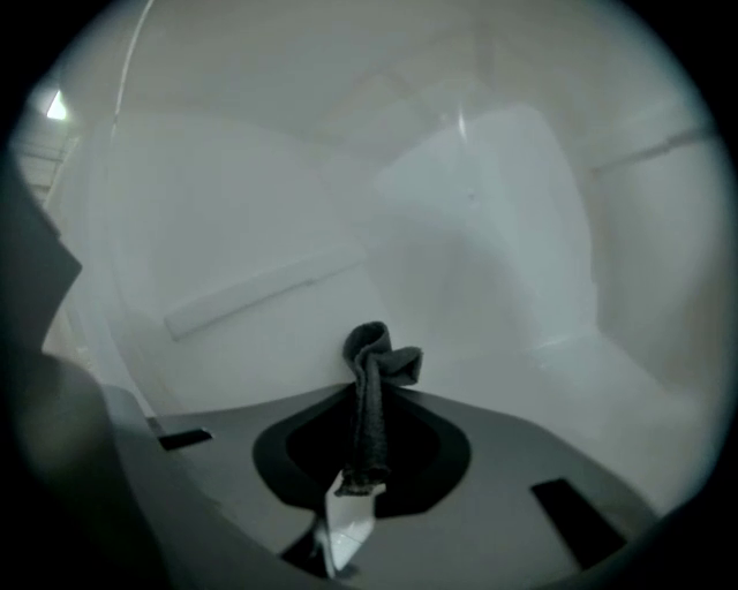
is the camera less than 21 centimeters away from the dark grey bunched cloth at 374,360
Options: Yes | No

Yes

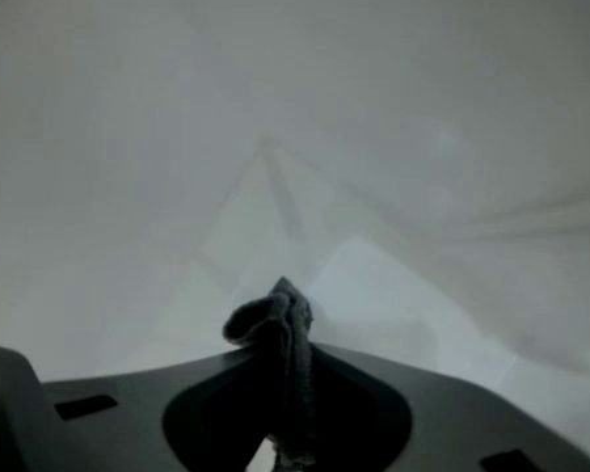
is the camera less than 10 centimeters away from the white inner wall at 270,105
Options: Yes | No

No

